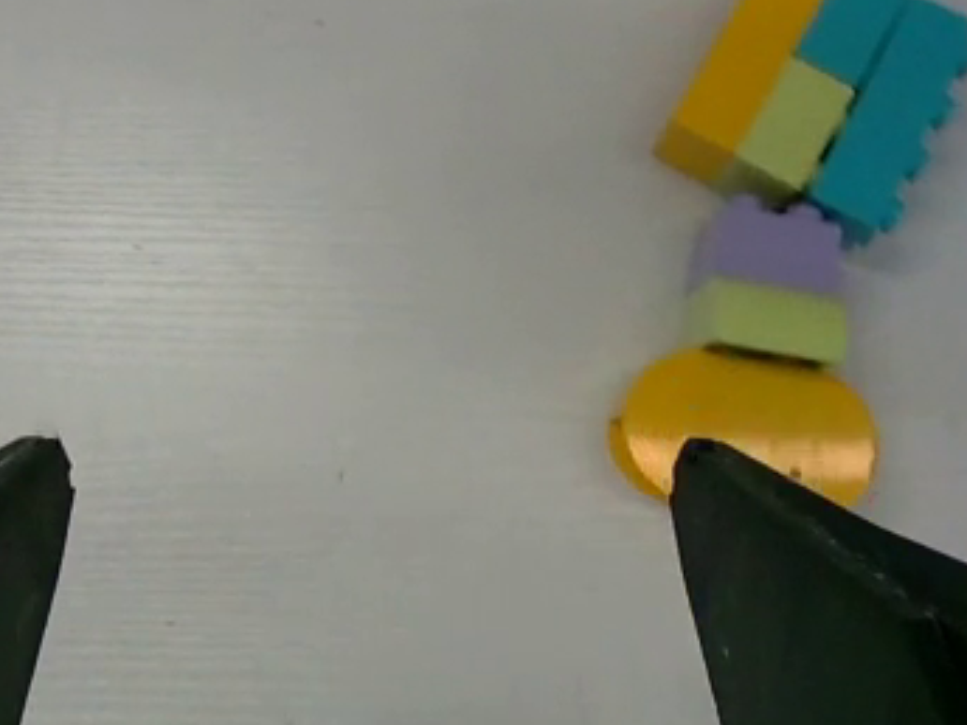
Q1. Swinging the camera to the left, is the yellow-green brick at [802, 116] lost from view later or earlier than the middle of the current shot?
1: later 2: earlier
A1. 2

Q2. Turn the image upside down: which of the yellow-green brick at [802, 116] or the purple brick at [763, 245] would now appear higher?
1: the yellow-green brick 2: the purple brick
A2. 2

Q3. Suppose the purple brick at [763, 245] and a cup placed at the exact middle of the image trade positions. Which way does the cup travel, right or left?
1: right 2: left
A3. 1

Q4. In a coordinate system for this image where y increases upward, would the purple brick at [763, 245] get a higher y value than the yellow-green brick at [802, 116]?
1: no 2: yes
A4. 1

